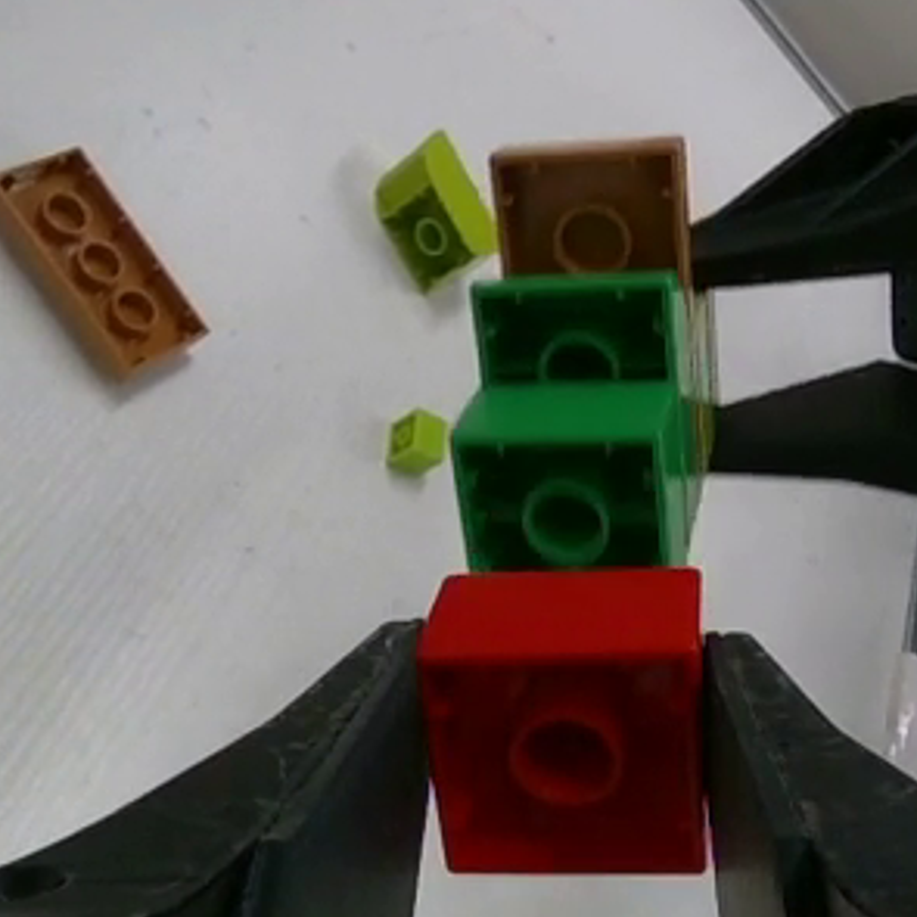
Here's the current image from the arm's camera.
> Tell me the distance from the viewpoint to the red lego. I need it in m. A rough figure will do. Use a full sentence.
The red lego appears at a camera distance of 0.14m.
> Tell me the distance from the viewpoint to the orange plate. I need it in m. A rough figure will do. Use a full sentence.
The orange plate appears at a camera distance of 0.35m.
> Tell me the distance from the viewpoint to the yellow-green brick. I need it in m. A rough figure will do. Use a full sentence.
The yellow-green brick appears at a camera distance of 0.43m.
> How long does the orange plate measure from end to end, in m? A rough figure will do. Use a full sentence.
Along its longest axis, the orange plate measures 0.07m.
